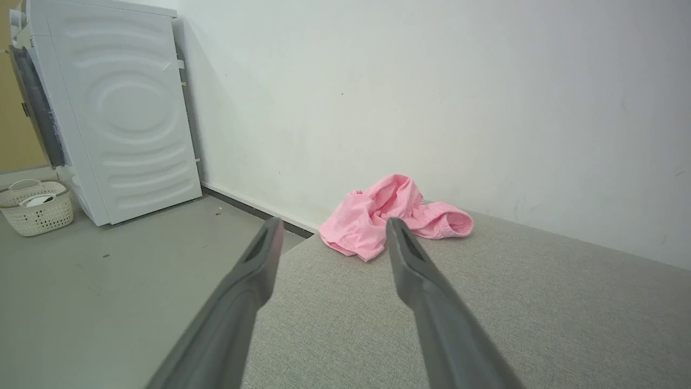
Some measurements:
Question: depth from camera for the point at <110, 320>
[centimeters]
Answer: 72.2 centimeters

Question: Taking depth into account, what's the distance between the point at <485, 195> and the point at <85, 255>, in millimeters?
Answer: 1427 millimeters

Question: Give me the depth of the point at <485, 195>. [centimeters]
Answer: 66.0 centimeters

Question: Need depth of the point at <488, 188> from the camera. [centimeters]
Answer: 65.1 centimeters

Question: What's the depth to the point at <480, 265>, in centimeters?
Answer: 35.3 centimeters

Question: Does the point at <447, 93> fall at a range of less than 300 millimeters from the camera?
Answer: no

